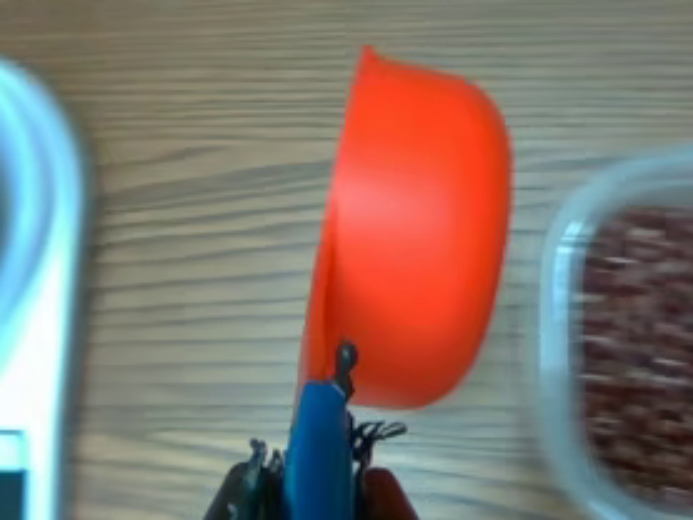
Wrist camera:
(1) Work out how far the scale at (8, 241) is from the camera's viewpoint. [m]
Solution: It's roughly 0.309 meters from the lens.
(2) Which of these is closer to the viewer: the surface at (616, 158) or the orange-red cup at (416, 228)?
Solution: I'd say the orange-red cup at (416, 228).
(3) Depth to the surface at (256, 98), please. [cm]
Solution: Somewhere near 34.5 centimeters.
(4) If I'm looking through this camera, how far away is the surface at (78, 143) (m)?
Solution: Its depth is about 0.356 meters.
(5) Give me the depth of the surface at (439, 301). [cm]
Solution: 12.8 centimeters from the camera.
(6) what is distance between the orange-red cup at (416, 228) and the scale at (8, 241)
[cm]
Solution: Around 23.0 centimeters, point to point.
